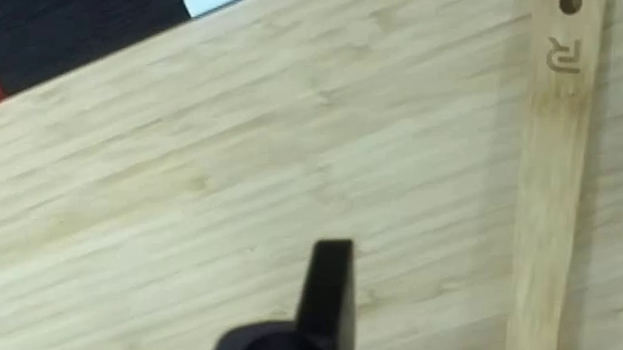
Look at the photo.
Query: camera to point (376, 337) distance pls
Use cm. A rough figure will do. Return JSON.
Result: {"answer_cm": 36}
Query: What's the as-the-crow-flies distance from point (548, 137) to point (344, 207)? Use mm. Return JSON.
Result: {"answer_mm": 89}
